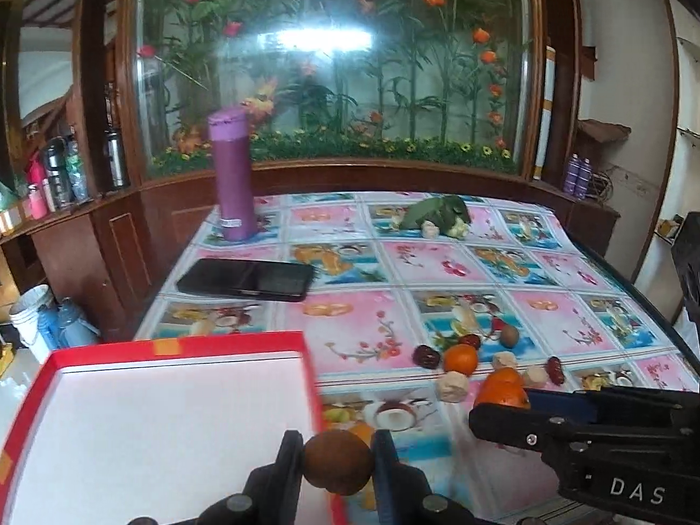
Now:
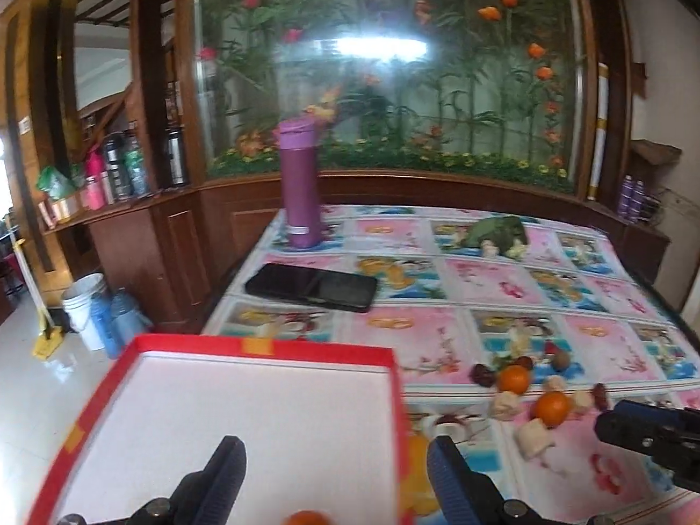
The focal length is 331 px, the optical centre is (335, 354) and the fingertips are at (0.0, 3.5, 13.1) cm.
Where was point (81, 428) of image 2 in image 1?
[8, 454]
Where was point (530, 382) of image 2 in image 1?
[478, 360]
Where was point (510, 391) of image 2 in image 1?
[457, 371]
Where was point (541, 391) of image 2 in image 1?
[491, 369]
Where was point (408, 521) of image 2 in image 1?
[344, 517]
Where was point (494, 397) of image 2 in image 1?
[440, 378]
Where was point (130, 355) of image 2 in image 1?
[48, 372]
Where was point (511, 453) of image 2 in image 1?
[463, 436]
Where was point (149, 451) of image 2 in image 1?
[81, 465]
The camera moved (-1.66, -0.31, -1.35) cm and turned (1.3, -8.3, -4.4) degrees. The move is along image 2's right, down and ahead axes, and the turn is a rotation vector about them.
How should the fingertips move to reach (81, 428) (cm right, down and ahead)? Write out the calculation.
Match in image 1: (8, 454)
Lens distortion: too large to triangulate
Depth ≈ 21.0 cm
Right of the camera ≈ -21.1 cm
Down from the camera ≈ 6.1 cm
Offset = (right, down, depth) - fingertips = (-21.1, 6.1, 21.0) - (0.0, 3.5, 13.1) = (-21.1, 2.6, 7.9) cm
Is that point where the fingertips would close? no
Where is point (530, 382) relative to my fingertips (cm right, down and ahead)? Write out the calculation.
Match in image 1: (478, 360)
Lens distortion: too large to triangulate
Depth ≈ 26.3 cm
Right of the camera ≈ 17.8 cm
Down from the camera ≈ 2.5 cm
Offset = (right, down, depth) - fingertips = (17.8, 2.5, 26.3) - (0.0, 3.5, 13.1) = (17.8, -1.0, 13.2) cm
Is that point where the fingertips would close? no
